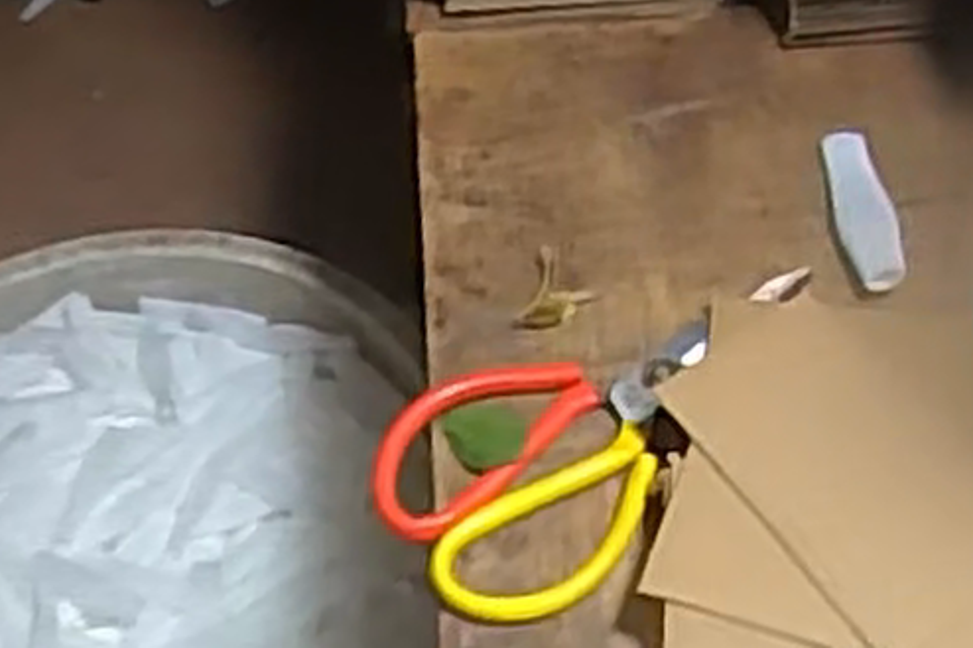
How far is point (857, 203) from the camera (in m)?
0.682
